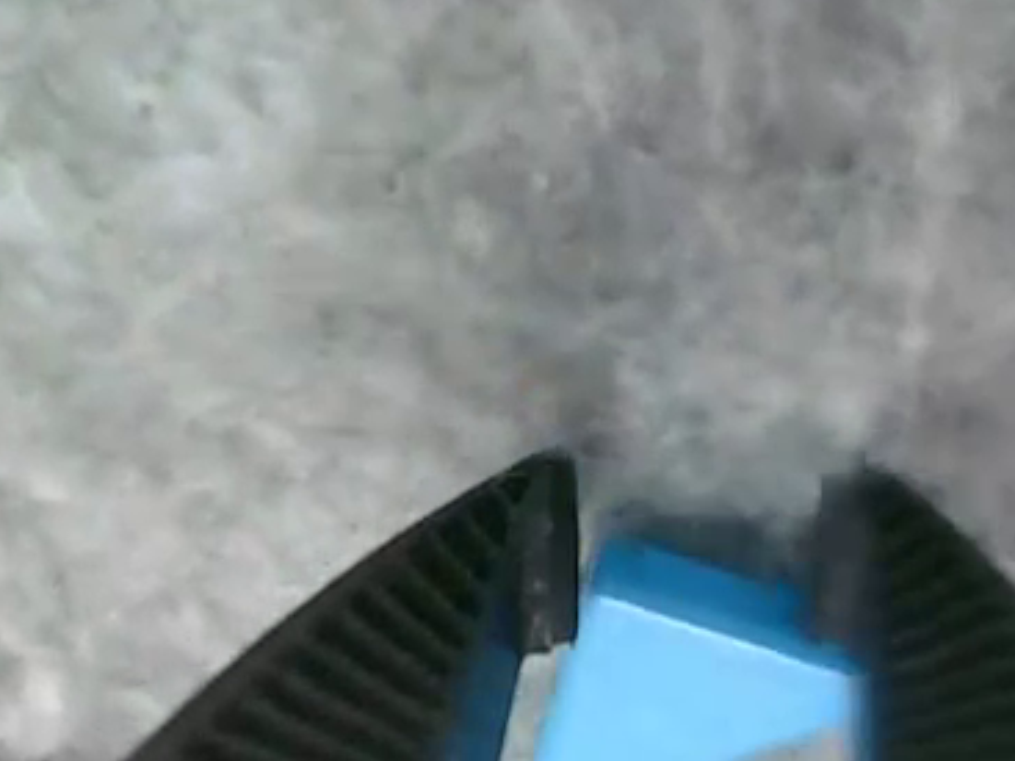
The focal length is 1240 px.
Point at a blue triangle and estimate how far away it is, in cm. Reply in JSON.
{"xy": [673, 695], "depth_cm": 12.0}
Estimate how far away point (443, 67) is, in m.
0.103
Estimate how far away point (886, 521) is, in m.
0.114
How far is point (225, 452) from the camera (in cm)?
11.9
